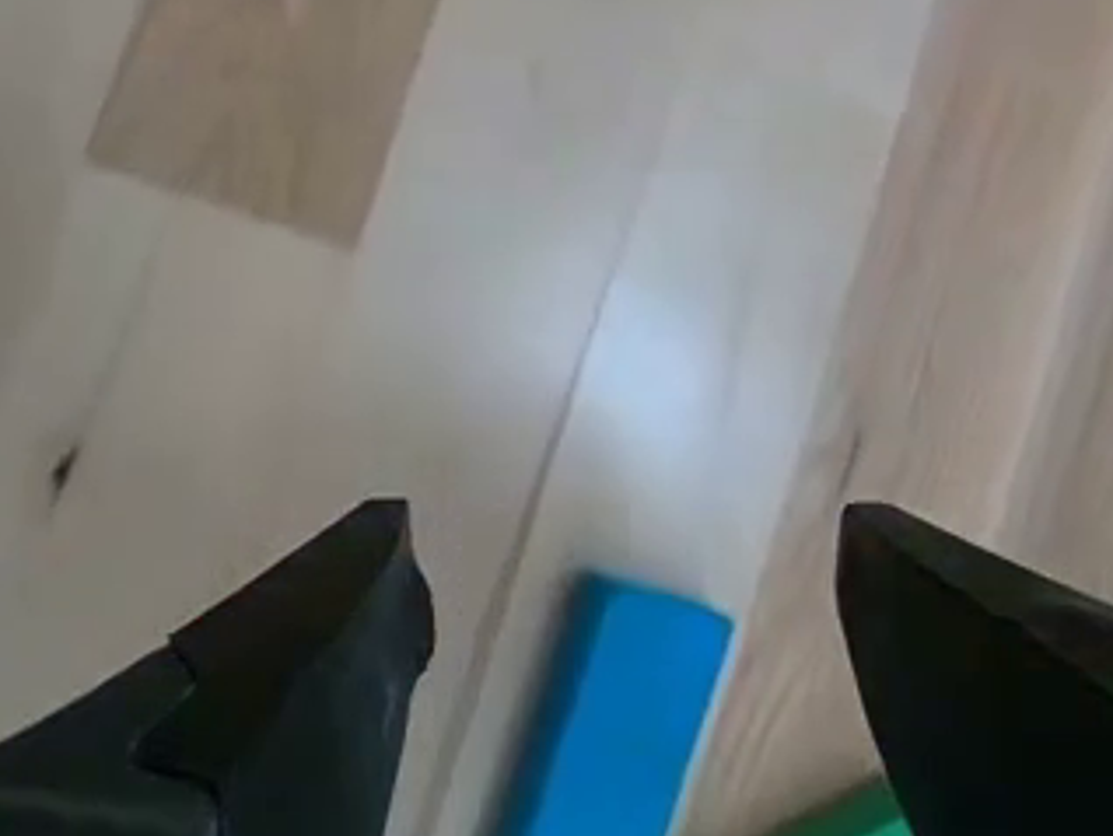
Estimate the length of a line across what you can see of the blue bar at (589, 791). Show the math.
True span ≈ 2.9 cm
Edges: (508, 766), (671, 818)
Span in the image = sqrt((671 - 508)^2 + (818 - 766)^2) = 171 px
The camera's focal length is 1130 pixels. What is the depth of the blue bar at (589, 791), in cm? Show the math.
Distance from the camera = focal length * true span / span in the image = 1130 * 2.9 / 171 = 19.2 cm
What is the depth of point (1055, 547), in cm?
21.6
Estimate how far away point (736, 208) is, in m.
0.20
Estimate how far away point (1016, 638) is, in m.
0.08
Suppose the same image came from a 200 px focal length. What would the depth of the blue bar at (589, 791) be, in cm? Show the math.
Distance from the camera = focal length * true span / span in the image = 200 * 2.9 / 171 = 3.4 cm
